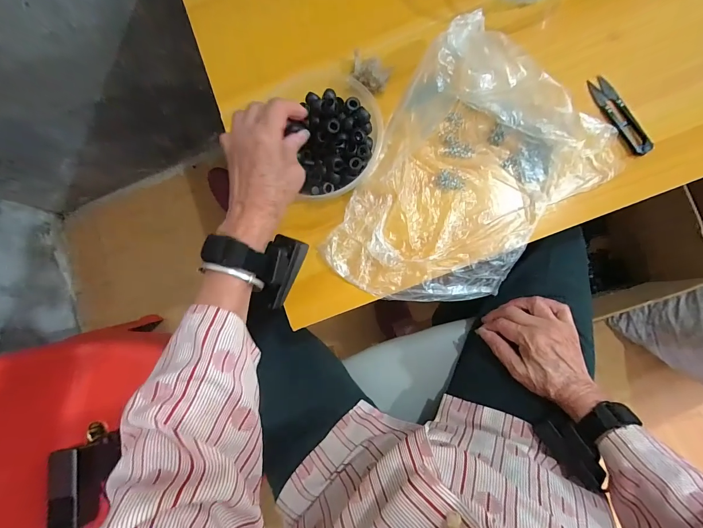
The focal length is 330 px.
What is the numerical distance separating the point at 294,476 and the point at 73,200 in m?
1.086

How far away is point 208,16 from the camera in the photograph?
45.5 centimetres

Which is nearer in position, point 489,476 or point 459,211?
point 489,476

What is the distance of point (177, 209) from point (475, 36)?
3.017 feet

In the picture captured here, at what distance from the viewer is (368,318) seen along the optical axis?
0.848m

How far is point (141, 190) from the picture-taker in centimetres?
100.0

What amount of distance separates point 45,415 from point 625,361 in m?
1.244

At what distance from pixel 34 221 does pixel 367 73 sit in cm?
108.9

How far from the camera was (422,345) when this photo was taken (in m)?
0.500

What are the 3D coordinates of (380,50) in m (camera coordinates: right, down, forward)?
(0.038, -0.278, 0.432)

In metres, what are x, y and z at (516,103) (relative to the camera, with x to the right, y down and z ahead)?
(0.172, -0.167, 0.345)

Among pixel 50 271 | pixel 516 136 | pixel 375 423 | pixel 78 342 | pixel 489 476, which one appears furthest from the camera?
pixel 50 271

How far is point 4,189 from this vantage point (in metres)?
0.895

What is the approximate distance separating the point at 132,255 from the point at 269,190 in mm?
937

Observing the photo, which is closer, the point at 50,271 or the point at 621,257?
the point at 621,257

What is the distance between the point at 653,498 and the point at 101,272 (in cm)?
126.8

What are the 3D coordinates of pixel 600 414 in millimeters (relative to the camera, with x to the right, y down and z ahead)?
(254, 154, 338)

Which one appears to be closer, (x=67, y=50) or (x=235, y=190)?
(x=235, y=190)

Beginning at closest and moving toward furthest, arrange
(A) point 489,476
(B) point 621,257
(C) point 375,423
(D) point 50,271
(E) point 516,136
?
(A) point 489,476, (E) point 516,136, (C) point 375,423, (B) point 621,257, (D) point 50,271

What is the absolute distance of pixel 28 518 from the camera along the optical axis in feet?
1.917

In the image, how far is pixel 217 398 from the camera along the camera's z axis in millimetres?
259

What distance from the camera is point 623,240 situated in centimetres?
72.8

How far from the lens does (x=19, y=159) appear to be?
2.652ft
